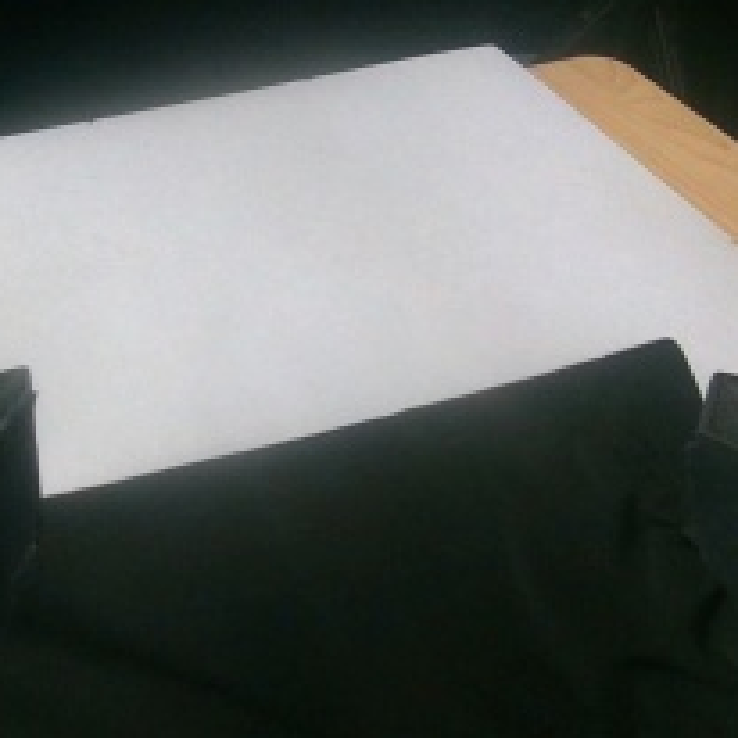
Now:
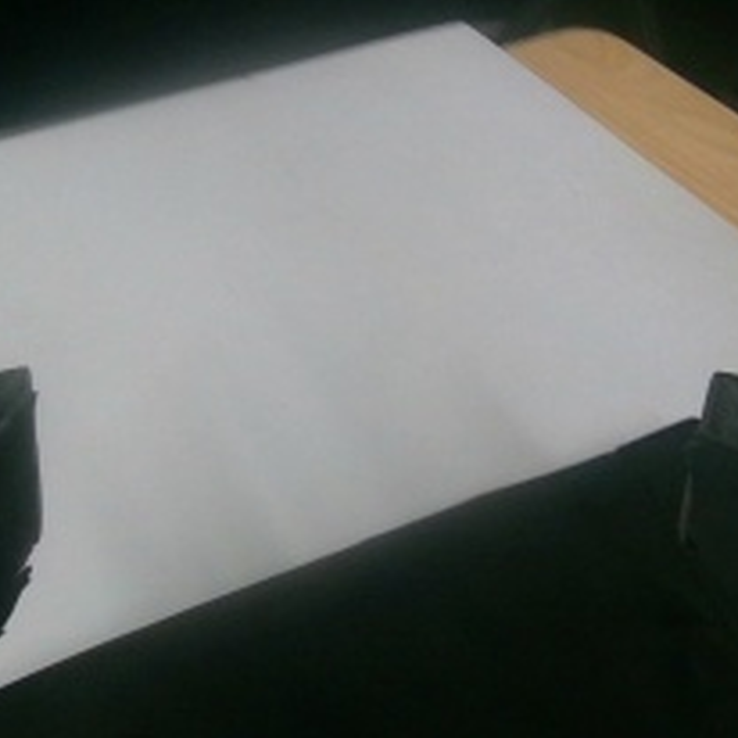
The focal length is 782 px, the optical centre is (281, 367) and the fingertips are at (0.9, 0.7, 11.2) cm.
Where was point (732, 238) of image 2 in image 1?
[704, 228]
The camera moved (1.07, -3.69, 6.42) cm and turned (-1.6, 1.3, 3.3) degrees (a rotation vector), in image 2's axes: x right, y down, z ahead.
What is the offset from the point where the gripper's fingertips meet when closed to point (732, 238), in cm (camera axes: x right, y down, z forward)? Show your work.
In image 1: (704, 228)
Lens distortion: small
With the camera's turn undone = (704, 228) rotated by (1.6, -1.3, -3.3) degrees = (674, 184)
Disparity in x = 674 − 732 = -58 px
Pixels from centre = 674 − 281 = 393 px
Depth = (focal length × move right − pixels from centre × move ahead) ÷ disparity = (782 × 1.07 − 393 × 6.42) ÷ (-58) = (836.74 − 2523.06) ÷ (-58) = -1686.32 ÷ (-58) = 29.1 cm
Right of the camera ≈ 17.0 cm
Down from the camera ≈ -4.9 cm
Offset = (right, down, depth) − fingertips = (17.0, -4.9, 29.1) − (0.9, 0.7, 11.2) = (16.1, -5.6, 17.9) cm
Between the fingers? no
